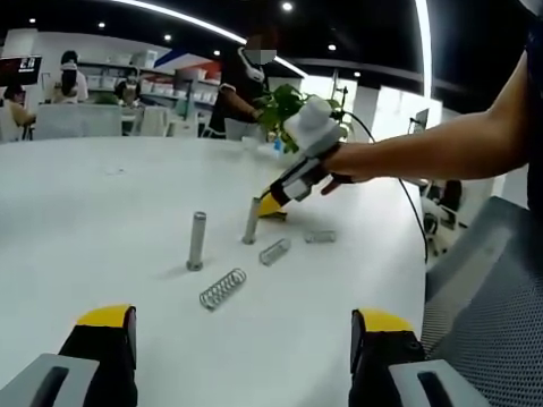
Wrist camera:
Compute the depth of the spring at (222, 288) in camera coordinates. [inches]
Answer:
That's 7.7in.
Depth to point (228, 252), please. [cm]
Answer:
Close to 26.7cm.
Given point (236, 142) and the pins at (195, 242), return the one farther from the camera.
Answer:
Point (236, 142) sits farther back.
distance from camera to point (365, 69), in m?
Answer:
4.451m or so.
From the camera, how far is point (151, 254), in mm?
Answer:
It's 221mm away.
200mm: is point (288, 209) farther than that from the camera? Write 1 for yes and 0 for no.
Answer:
1
